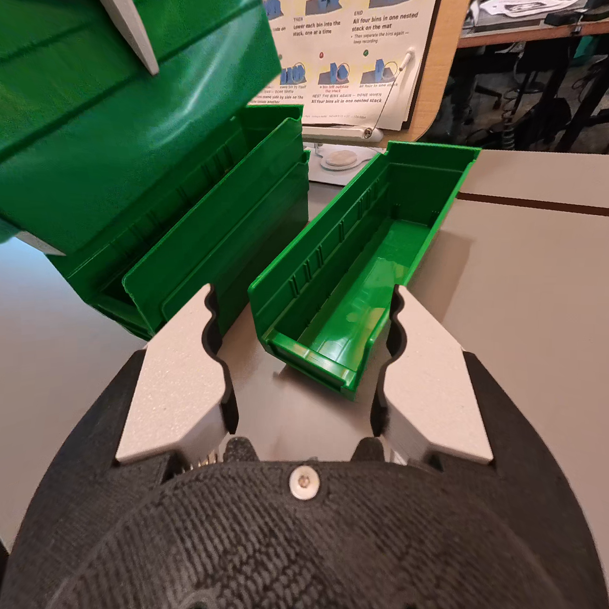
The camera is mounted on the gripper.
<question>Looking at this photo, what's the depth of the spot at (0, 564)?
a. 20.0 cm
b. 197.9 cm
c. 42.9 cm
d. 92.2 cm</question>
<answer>a</answer>
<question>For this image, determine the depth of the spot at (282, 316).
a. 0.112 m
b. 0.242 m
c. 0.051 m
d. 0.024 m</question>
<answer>b</answer>
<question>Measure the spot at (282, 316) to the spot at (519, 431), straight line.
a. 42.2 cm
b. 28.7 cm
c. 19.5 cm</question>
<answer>c</answer>
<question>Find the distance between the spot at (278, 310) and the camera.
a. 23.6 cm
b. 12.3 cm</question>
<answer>a</answer>
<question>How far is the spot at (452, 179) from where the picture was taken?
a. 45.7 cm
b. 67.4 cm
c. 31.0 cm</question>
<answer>c</answer>
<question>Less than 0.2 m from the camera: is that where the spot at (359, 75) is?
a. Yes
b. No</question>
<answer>b</answer>
